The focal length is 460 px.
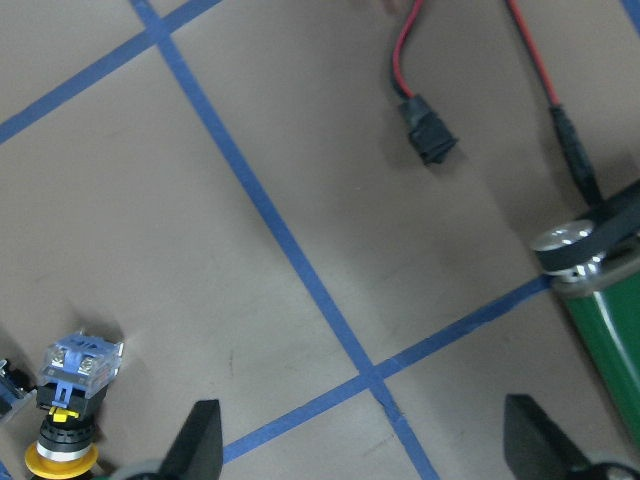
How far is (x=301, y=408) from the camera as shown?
28.8 centimetres

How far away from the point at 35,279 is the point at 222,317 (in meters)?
0.119

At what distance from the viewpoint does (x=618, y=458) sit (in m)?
0.280

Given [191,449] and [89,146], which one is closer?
[191,449]

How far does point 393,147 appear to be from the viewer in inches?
10.67

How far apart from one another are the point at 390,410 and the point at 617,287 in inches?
5.80

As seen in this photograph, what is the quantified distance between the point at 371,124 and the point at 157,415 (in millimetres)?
224

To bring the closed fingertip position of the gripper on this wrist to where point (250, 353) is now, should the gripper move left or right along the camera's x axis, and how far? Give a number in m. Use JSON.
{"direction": "left", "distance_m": 0.057}

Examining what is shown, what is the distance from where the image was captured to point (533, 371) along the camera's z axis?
0.916 ft

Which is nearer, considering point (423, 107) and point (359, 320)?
point (423, 107)

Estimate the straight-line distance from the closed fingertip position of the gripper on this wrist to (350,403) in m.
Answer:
0.134

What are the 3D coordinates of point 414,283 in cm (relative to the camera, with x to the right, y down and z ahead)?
(5.5, 2.5, 27.8)

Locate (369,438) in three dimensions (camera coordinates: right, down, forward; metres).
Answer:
(0.029, 0.122, 0.289)

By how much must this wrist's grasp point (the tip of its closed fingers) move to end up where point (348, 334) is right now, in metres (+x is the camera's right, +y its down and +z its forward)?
(0.003, -0.001, 0.123)

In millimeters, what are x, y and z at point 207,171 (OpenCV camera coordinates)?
(-69, -42, 276)

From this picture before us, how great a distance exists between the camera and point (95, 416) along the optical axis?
296mm

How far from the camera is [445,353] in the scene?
0.281 meters

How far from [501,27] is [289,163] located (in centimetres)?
14.3

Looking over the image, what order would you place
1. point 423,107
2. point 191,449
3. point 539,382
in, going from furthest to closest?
1. point 539,382
2. point 423,107
3. point 191,449

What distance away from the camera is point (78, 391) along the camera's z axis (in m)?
0.265

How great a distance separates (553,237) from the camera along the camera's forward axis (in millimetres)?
217

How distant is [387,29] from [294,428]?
24.6 centimetres

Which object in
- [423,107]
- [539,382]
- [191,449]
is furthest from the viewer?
[539,382]

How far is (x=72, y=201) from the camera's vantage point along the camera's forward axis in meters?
0.281

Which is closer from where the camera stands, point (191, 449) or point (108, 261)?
point (191, 449)

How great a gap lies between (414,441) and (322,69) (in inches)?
9.12

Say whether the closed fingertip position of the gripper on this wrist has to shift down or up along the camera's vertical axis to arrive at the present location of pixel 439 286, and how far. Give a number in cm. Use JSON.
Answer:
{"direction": "up", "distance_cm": 3.1}
